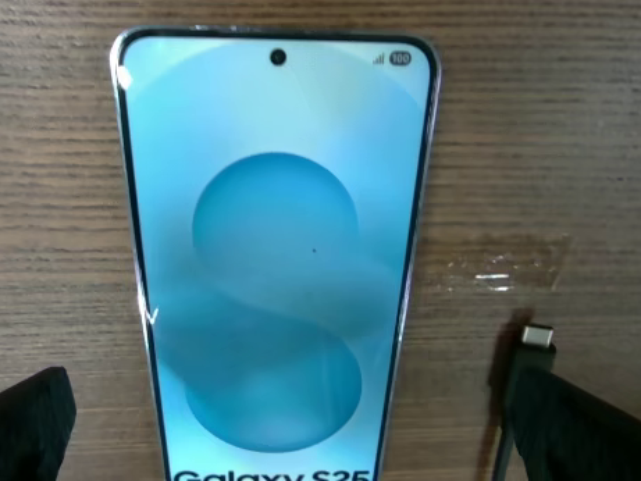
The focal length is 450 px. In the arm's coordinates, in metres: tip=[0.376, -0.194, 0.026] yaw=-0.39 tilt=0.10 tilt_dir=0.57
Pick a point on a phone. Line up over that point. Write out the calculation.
Phone: pixel (277, 118)
Spot straight below the gripper: (285, 315)
Error right in the picture ≈ -0.001 m
Error up in the picture ≈ 0.053 m
Picture right, in the arm's axes = (cos(yaw), sin(yaw)) = (cos(-0.39), sin(-0.39)) = (0.925, -0.380)
Picture up, in the arm's axes = (-sin(yaw), cos(yaw)) = (0.380, 0.925)
Move = error right × picture right + error up × picture up = -0.001 × (0.925, -0.380) + 0.053 × (0.380, 0.925) = (0.019, 0.049) m
Target = tip + move = (0.376, -0.194) + (0.019, 0.049) = (0.395, -0.145) m
Distance to move = √(0.019² + 0.049²) = 0.053 m
Lined up already (within 0.02 m)? 0.053 ≥ 0.02, so no
